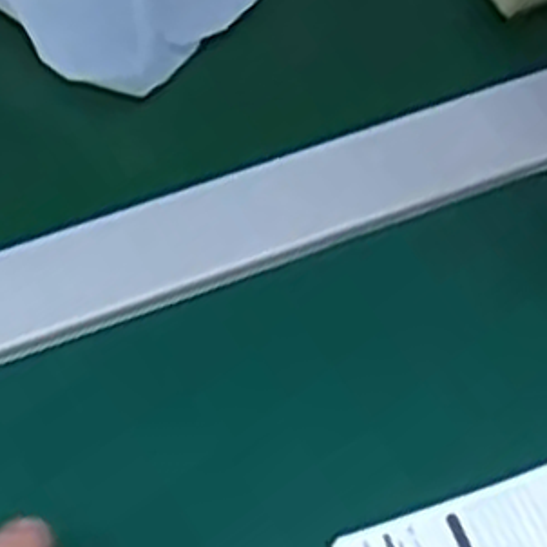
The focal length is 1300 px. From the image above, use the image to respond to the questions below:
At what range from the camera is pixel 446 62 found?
49.6cm

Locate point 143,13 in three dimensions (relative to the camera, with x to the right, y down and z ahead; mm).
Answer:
(-48, -96, 483)

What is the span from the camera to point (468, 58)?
0.49m

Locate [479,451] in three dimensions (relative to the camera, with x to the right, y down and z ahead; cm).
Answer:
(8.3, 7.2, 51.6)

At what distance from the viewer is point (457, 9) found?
50.2cm

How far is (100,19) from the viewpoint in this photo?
47.9 cm

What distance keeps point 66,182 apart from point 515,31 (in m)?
0.19

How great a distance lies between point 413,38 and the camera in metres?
0.51

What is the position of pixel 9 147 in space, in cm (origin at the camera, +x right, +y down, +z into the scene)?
(-10.7, -5.1, 53.8)

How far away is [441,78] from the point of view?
49.5cm

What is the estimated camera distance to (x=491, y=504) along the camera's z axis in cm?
37.5

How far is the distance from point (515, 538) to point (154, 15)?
0.777 feet

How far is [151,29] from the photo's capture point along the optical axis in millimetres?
485

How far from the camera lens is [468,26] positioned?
49.7 centimetres
